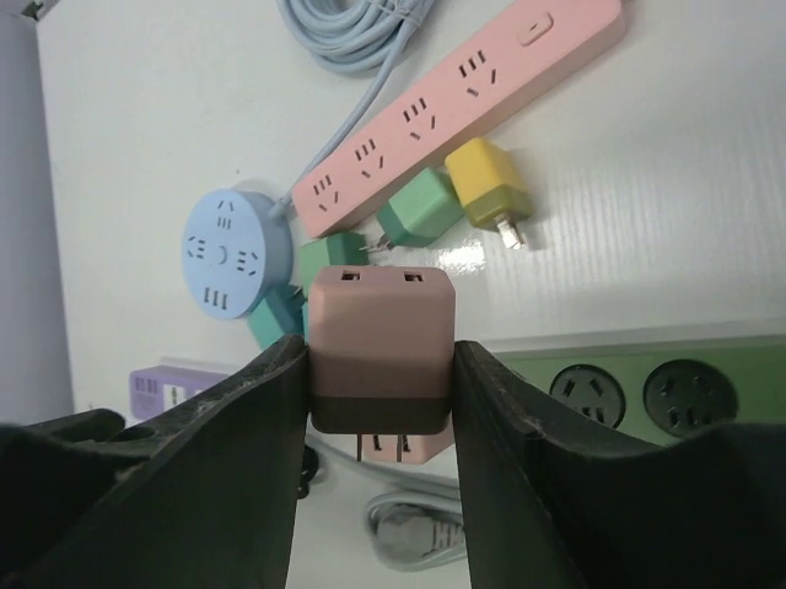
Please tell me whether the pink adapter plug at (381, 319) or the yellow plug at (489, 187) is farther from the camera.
The more distant is the yellow plug.
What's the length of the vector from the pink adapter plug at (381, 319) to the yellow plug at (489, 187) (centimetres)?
Best guess: 14.9cm.
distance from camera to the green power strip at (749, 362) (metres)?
Estimated at 0.204m.
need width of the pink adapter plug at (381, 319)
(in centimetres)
That'd be about 3.9cm.
